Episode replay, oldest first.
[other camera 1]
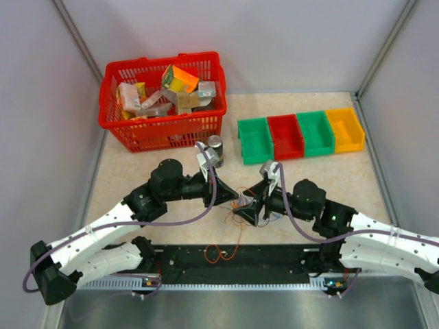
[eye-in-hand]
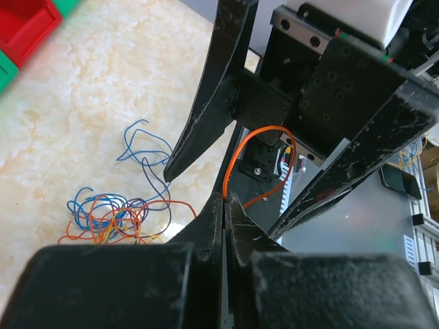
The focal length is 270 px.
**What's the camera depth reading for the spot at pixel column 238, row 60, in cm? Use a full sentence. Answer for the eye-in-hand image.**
Relative to the camera, the spot at pixel column 238, row 60 sits at a depth of 16.3 centimeters.

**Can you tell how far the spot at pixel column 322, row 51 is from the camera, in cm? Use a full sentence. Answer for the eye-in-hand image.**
The estimated depth of the spot at pixel column 322, row 51 from the camera is 14.4 centimeters.

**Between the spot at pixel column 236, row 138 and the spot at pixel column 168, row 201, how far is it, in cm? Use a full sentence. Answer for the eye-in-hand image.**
The Euclidean distance from the spot at pixel column 168, row 201 to the spot at pixel column 236, row 138 measures 19.4 centimeters.

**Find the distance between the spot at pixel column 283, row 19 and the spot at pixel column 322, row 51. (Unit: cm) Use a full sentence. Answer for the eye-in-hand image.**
distance from the spot at pixel column 283, row 19 to the spot at pixel column 322, row 51 is roughly 2.8 centimeters

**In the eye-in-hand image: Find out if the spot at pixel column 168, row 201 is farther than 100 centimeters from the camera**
no

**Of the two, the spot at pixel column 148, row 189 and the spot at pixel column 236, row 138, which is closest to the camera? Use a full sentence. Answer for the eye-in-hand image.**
Looking at the spot at pixel column 148, row 189 and the spot at pixel column 236, row 138, what sits nearer the lens is the spot at pixel column 148, row 189.

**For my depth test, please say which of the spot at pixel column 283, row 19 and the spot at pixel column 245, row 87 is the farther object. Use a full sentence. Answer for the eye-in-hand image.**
Of the two, the spot at pixel column 283, row 19 and the spot at pixel column 245, row 87, the farther is the spot at pixel column 245, row 87.

